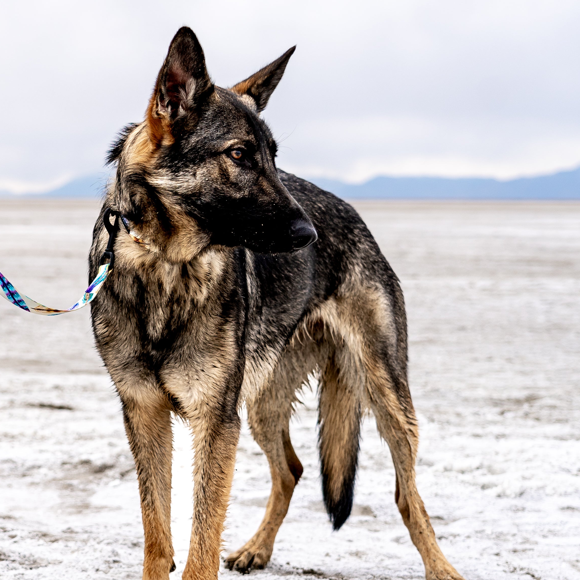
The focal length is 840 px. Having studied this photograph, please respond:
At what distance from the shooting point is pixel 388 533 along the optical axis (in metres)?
4.73

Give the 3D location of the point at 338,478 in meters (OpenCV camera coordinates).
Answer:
(0.27, 1.05, 4.66)

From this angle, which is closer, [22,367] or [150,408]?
[150,408]

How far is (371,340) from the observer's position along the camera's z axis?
4561mm

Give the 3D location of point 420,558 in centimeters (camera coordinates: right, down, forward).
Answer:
(69, 143, 442)

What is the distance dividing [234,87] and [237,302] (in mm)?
1080

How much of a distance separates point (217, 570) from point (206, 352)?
0.90 metres

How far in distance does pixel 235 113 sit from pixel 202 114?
148 millimetres

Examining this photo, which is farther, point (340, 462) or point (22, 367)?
point (22, 367)

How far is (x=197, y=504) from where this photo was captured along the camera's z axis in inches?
137

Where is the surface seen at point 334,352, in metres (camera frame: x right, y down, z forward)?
(0.25, 0.35, 4.76)

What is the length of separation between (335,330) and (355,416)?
547mm

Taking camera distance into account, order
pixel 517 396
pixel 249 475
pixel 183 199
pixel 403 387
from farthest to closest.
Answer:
pixel 517 396
pixel 249 475
pixel 403 387
pixel 183 199

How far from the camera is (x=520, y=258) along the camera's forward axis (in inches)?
916

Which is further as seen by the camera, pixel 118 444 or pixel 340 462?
pixel 118 444

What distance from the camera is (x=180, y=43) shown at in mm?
3328

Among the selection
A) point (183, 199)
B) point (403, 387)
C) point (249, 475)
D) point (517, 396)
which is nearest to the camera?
point (183, 199)

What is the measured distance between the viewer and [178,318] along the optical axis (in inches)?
136

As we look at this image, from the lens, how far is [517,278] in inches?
709

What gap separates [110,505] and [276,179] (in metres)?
2.41

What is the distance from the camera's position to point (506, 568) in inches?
166

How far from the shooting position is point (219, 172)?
3.49m

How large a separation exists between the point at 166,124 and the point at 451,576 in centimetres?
246
